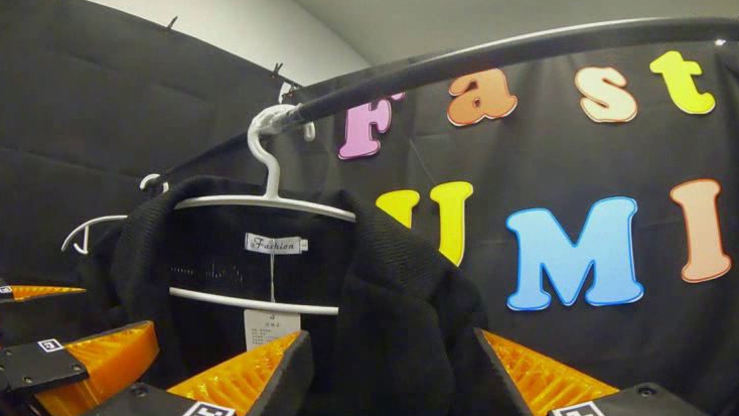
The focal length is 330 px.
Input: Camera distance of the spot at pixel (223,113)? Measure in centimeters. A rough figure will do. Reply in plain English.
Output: The distance from the camera to the spot at pixel (223,113) is 114 cm.
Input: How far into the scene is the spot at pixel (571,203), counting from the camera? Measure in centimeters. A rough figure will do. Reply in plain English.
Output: The range from the camera to the spot at pixel (571,203) is 71 cm.
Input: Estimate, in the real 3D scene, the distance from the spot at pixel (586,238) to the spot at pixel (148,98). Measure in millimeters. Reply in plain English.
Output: The distance of the spot at pixel (586,238) from the spot at pixel (148,98) is about 1425 mm.
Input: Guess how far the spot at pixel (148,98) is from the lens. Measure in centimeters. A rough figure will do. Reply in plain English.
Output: The camera sees the spot at pixel (148,98) at a depth of 88 cm.
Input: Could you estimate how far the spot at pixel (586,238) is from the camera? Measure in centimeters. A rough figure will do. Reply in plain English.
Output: The estimated depth of the spot at pixel (586,238) from the camera is 67 cm.
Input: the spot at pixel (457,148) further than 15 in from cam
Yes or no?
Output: yes
